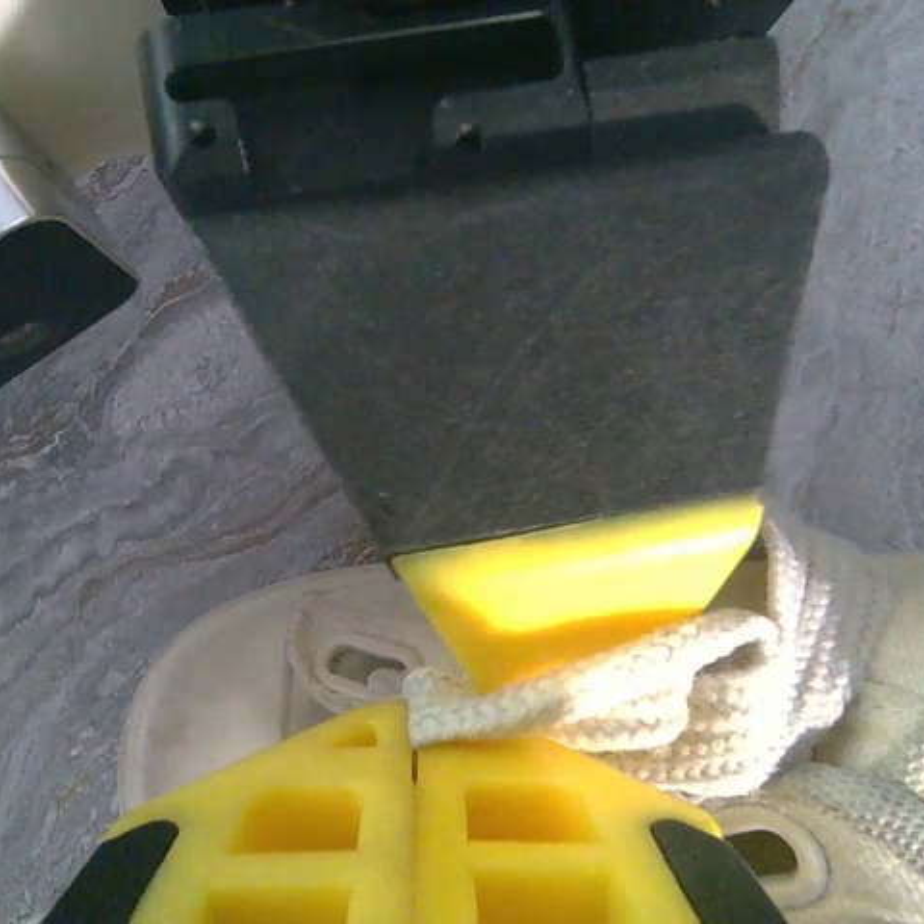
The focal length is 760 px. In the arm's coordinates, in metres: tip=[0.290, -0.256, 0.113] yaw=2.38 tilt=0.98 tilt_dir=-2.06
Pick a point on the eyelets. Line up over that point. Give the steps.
Eyelets: pixel (355, 665)
Going straight down, the gripper lands at: (574, 798)
Gap right in the image ≈ -0.029 m
Gap up in the image ≈ 0.022 m
Image right, in the arm's axes = (cos(yaw), sin(yaw)) = (cos(2.38), sin(2.38)) = (-0.724, 0.690)
Image up, in the arm's axes = (-sin(yaw), cos(yaw)) = (-0.690, -0.724)
Move = gap right × image right + gap up × image up = -0.029 × (-0.724, 0.690) + 0.022 × (-0.690, -0.724) = (0.006, -0.036) m
Goal = tip + move = (0.290, -0.256) + (0.006, -0.036) = (0.296, -0.292) m
Length of the move = √(0.006² + (-0.036)²) = 0.036 m
Already lined up (within 0.02 m)? 0.036 ≥ 0.02, so no
